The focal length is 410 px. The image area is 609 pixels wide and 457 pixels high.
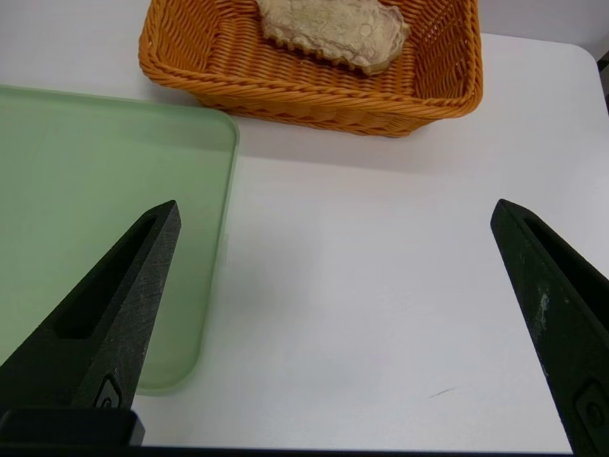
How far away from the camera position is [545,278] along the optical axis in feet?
0.303

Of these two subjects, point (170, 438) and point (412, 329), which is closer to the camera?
point (170, 438)

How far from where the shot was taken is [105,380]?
2.85 inches

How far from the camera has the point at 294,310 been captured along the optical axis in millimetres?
355

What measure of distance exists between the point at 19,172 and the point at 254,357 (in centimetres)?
28.2

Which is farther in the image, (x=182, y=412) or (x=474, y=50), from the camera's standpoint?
(x=474, y=50)

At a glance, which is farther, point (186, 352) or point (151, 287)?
point (186, 352)

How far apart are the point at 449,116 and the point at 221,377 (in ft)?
0.931

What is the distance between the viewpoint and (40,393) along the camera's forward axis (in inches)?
2.41

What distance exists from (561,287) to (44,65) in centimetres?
51.9

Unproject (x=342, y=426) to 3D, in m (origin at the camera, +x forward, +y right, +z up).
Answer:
(0.323, 0.030, -0.156)

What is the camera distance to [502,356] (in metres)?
0.353

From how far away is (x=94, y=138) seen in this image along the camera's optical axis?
1.323 ft

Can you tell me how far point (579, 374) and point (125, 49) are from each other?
504 mm

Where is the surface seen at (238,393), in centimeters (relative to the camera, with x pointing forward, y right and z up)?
(32.7, -5.3, -13.2)

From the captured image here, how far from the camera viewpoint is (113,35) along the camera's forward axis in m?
0.460

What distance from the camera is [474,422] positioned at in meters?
0.331
